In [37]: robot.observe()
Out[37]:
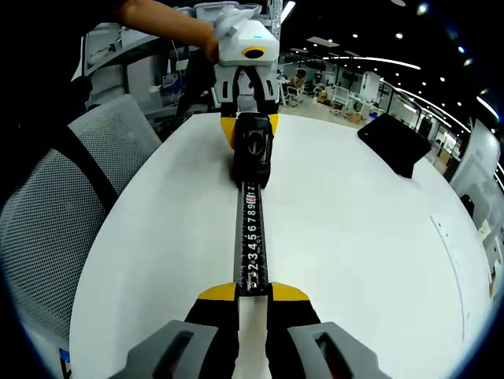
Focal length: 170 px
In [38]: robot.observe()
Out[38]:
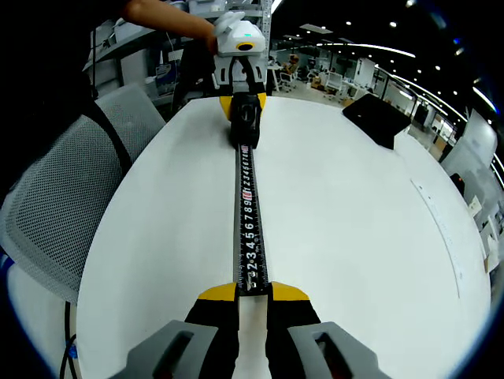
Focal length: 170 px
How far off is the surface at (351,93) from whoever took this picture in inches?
127.7in
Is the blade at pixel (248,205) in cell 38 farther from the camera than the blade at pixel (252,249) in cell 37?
yes
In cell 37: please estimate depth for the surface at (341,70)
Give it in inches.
139.2in
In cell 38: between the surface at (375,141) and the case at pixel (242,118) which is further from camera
the surface at (375,141)
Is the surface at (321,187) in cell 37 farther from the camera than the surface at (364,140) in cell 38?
no
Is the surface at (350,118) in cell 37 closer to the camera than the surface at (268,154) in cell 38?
no
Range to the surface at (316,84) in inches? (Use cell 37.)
160.9in
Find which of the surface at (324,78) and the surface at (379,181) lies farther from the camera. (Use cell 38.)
the surface at (324,78)
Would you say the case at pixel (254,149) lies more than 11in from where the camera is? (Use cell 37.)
no
